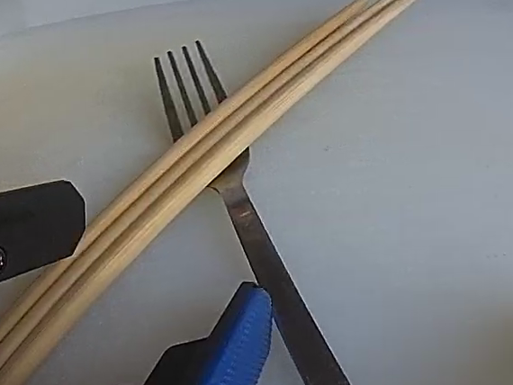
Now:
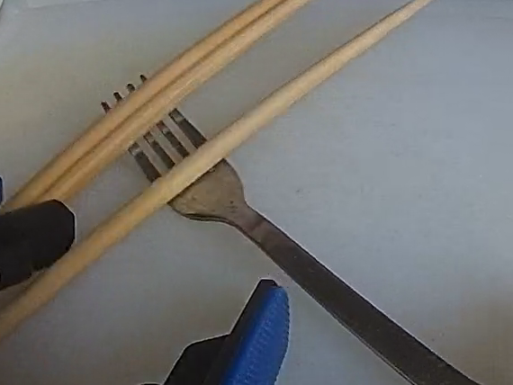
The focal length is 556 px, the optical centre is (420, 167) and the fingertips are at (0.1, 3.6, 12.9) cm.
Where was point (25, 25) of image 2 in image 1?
[7, 47]
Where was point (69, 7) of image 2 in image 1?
[51, 26]
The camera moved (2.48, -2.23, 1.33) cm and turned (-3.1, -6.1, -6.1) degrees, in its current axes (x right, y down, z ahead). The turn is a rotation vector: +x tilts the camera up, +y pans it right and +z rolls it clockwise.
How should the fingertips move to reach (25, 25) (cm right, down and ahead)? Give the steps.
Match in image 1: (7, 47)
Lens distortion: large, but it mostly cancels out here
Corrected for the turn = (7, 47) rotated by (3.1, 6.1, 6.1) degrees = (103, -14)
Parallax in x = 103 - 25 = 78 px
Pixels from centre = 103 - 420 = -317 px
Depth = (focal length × move right - pixels from centre × move ahead) / parallax = (556 × 2.48 - (-317) × 1.33) / 78 = (1378.88 - (-421.61)) / 78 = 1800.49 / 78 = 23.1 cm
Right of the camera ≈ -20.8 cm
Down from the camera ≈ -7.5 cm
From the fingertips = (right, down, depth) - fingertips = (-20.8, -7.5, 23.1) - (0.1, 3.6, 12.9) = (-20.9, -11.1, 10.2) cm
Between the fingers? no
